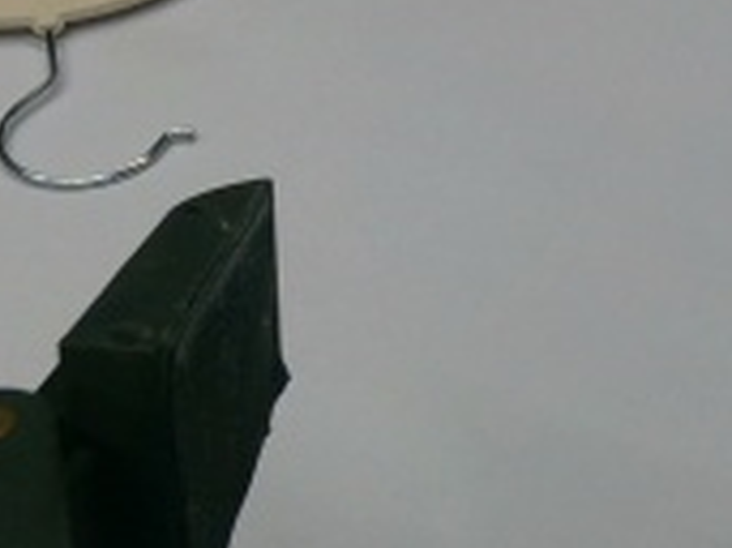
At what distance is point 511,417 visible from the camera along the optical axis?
0.649 ft

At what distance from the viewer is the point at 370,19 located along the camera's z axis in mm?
313

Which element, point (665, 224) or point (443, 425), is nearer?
point (443, 425)

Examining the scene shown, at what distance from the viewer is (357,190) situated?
0.250 m

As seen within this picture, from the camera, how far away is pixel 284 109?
10.89 inches

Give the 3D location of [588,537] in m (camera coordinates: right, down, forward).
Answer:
(0.043, 0.050, 0.178)

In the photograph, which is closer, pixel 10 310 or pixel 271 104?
pixel 10 310

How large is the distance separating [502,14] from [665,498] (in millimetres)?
189

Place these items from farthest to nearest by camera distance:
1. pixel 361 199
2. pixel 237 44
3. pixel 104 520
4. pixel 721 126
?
pixel 237 44, pixel 721 126, pixel 361 199, pixel 104 520

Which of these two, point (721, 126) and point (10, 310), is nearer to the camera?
point (10, 310)

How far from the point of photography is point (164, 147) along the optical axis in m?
0.263

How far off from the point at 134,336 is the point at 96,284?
16.1cm

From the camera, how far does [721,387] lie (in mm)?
202

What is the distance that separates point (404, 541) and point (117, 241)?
0.107 metres

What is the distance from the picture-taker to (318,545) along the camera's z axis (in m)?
0.179

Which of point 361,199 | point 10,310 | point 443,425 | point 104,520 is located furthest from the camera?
point 361,199

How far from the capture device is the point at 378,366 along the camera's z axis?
20.8cm

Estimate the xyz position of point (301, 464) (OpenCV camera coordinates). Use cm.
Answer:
(-1.2, 3.8, 19.1)

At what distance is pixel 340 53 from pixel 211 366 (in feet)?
0.766

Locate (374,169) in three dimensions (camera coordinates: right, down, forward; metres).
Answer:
(0.003, -0.029, 0.256)

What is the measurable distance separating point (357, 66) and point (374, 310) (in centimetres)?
10.4

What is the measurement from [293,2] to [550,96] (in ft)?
0.326

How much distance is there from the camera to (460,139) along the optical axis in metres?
0.265
